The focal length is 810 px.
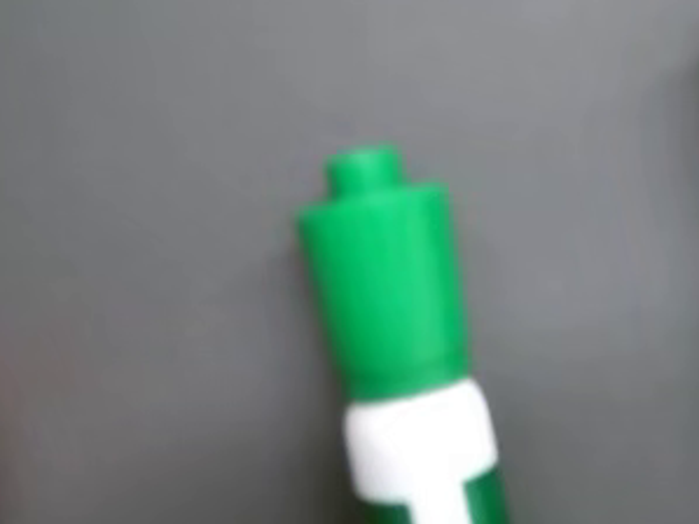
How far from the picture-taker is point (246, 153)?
0.370 ft

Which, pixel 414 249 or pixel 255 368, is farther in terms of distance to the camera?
pixel 255 368

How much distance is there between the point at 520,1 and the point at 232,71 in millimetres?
40

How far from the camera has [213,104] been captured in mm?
113

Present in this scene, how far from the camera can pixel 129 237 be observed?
0.383 ft

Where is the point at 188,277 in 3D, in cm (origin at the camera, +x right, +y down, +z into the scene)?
(-2.2, 0.2, 11.5)

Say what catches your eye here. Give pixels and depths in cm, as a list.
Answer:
- green marker [417,478]: 8.6 cm

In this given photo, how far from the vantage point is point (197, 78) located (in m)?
0.114

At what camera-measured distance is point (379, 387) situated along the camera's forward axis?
0.088 m

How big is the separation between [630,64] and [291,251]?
50 millimetres

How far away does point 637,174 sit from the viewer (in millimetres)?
101

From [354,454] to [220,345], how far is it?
31 mm

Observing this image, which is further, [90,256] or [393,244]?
[90,256]

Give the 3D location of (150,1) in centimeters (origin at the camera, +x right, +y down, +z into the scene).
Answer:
(-2.7, -3.6, 11.5)

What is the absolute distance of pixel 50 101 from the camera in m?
0.119

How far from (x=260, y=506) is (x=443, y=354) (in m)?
0.043

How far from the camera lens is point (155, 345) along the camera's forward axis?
0.117 metres
